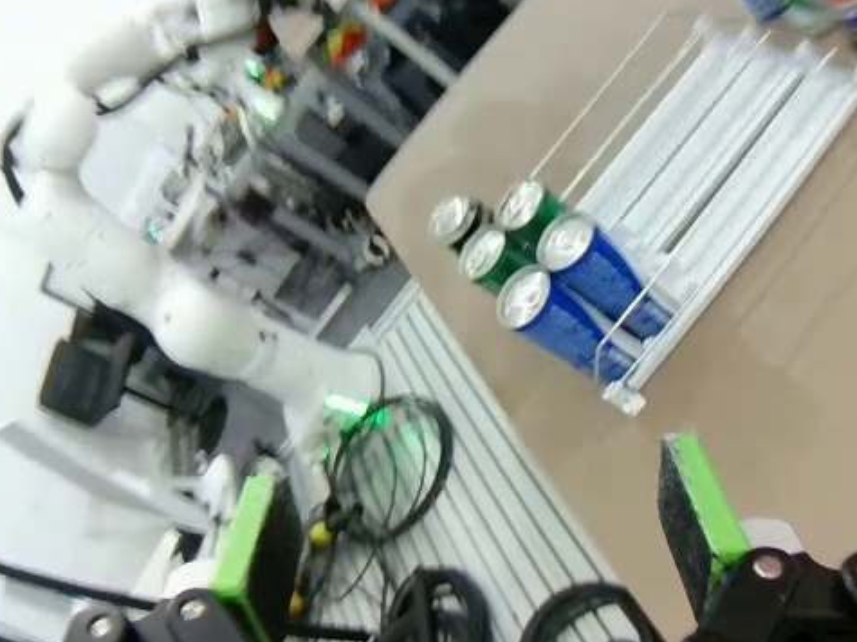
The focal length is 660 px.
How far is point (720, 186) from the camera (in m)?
0.595
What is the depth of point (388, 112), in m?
3.039
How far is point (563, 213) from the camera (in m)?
0.511
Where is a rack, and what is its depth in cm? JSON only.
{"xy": [744, 110], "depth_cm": 61.5}
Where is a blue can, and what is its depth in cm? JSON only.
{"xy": [534, 305], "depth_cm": 48.6}
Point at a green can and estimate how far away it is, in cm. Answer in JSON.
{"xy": [491, 256], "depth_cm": 54.8}
